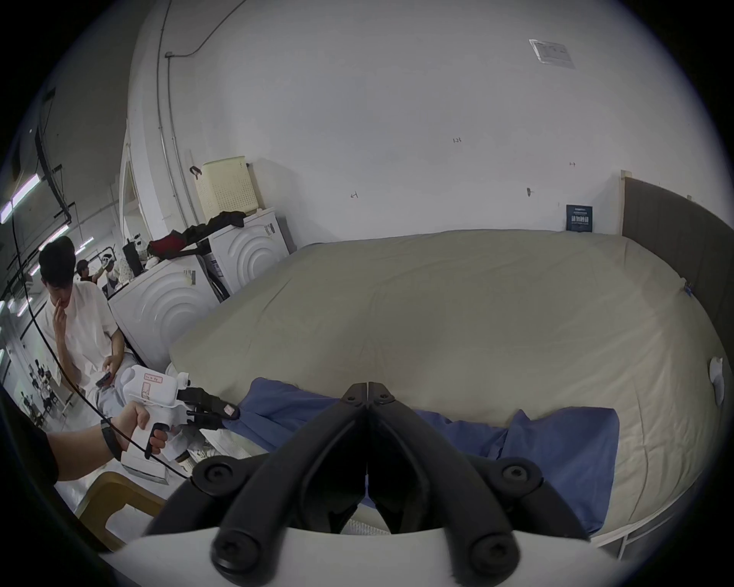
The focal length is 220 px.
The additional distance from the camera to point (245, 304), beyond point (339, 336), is 0.327 m.
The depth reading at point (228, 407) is 0.307 m.
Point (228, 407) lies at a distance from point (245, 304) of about 0.620 m.
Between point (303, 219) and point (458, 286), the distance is 1.265 m.
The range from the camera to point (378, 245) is 1.046 m.
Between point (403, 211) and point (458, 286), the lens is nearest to point (458, 286).
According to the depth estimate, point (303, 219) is 1.474 m from the camera.
